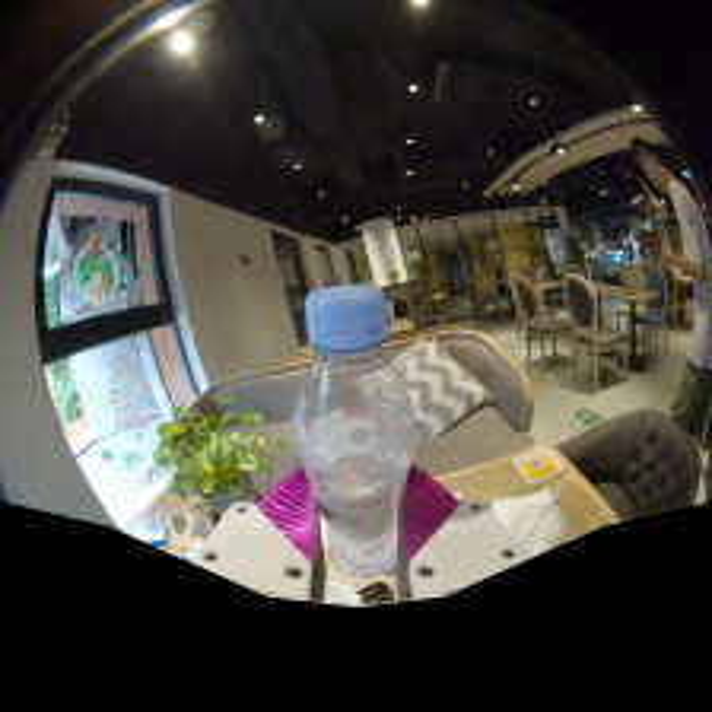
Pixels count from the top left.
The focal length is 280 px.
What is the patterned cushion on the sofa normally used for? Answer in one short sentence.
It is used to make sitting or leaning on the sofa more comfortable.
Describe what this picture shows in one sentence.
A gripper holds a clear plastic bottle with a blue cap in a café-like room with a sofa, tables, chairs and a potted plant.
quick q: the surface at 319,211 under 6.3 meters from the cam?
yes
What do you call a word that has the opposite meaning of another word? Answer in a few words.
An antonym
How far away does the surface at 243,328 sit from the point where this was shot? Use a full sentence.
The camera sees the surface at 243,328 at a depth of 2.43 meters.
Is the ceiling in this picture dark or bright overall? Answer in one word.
Dark
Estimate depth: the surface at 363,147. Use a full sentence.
The estimated depth of the surface at 363,147 from the camera is 2.80 meters.
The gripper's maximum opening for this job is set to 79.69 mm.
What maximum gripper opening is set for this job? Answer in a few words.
79.69 mm
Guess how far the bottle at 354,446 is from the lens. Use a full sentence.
In this image, the depth of the bottle at 354,446 is roughly 0.09 meters.
